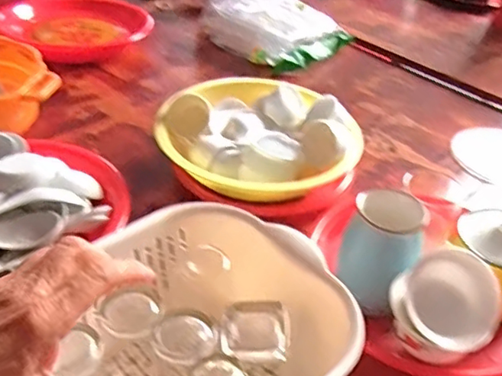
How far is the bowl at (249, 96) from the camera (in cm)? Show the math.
Edge pixels: (153, 136), (363, 136)
True span ≈ 26.4 cm
Span in pixels = 363 - 153 = 210 px
Focal length ≈ 580 px
Distance = focal length * true span / span in pixels = 580 * 26.4 / 210 = 72.9 cm
